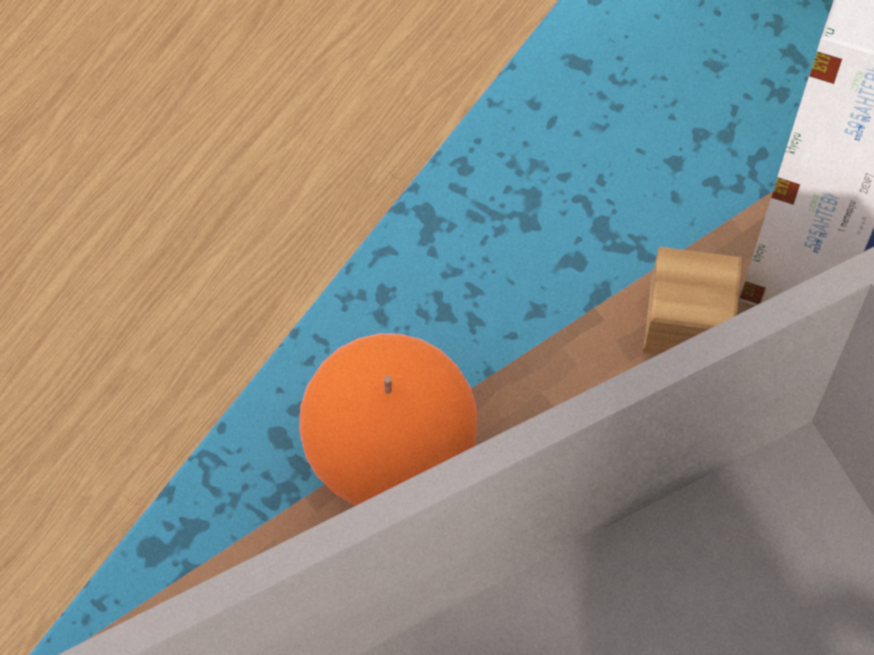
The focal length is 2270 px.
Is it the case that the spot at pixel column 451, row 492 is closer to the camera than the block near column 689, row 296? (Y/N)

Y.

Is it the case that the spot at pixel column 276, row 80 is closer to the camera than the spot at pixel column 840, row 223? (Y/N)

N.

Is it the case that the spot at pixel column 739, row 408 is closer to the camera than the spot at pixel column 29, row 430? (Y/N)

Y.

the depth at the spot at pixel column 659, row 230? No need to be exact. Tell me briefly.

87 cm from the camera.

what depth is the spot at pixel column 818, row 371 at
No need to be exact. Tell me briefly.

Somewhere near 78 cm.

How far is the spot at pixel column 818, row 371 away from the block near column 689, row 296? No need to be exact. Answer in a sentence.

My estimate is 6 cm.

